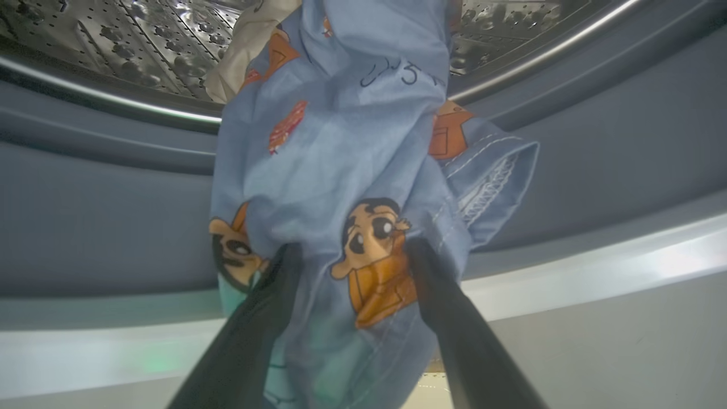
Seen from the camera, the spot at <584, 391> lies at a depth of 33.5 cm.
The spot at <631, 378> lies at a distance from the spot at <584, 391> of about 7.3 cm.
The spot at <594, 387> appears at a camera distance of 33.7 cm.
